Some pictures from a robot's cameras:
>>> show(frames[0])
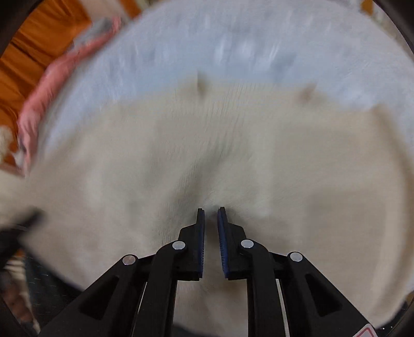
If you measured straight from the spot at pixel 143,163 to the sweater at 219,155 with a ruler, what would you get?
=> 9.7 cm
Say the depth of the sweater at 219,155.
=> 16.5 cm
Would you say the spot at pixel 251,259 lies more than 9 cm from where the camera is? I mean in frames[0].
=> Nope
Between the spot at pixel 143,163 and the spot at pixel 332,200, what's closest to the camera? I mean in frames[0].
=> The spot at pixel 332,200
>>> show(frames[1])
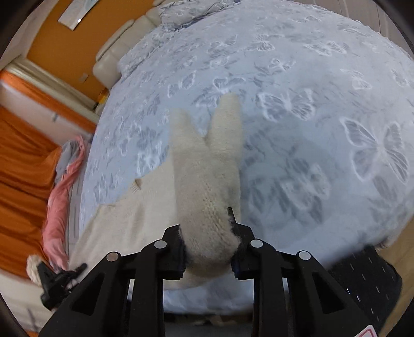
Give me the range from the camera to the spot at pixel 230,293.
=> 20.4 cm
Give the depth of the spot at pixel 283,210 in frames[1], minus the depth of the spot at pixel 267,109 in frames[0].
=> 4.4 cm
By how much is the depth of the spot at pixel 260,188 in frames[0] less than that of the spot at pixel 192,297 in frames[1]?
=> 8.6 cm
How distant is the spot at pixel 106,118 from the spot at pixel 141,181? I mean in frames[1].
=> 91.1 cm
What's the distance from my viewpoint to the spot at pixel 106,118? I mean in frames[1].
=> 95.6 cm
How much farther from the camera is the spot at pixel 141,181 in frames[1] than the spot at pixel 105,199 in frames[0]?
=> 20.2 cm
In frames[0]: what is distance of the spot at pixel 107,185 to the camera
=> 20.0 cm
